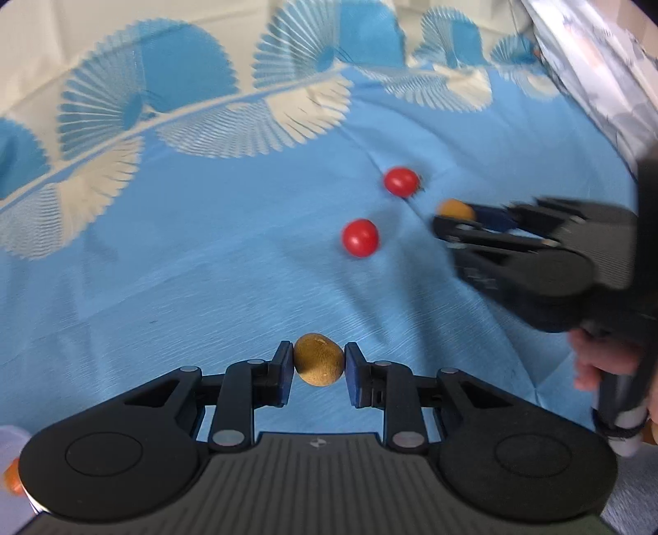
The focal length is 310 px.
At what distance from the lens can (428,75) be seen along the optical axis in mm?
396

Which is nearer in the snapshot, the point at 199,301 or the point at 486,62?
the point at 199,301

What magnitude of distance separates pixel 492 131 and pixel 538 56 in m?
0.55

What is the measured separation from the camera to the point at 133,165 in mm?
300

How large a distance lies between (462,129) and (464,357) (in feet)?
0.95

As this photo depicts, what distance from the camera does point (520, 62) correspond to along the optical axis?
1.710ft

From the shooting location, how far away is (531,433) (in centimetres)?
5.2

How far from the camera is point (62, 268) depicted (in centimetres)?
22.9

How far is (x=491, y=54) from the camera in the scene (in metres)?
0.49

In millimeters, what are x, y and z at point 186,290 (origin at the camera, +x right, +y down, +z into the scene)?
(-104, 12, 220)

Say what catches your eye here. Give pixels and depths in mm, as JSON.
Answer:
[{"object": "blue cloth", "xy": [206, 268], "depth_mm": 230}]

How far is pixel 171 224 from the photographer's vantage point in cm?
25.5

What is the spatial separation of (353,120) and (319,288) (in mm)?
222

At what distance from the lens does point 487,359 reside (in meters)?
0.18

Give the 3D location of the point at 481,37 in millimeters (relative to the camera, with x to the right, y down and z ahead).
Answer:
(355, -526, 452)

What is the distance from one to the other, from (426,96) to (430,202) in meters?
0.22

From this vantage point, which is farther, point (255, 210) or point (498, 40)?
point (498, 40)

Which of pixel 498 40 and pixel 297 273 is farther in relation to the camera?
pixel 498 40
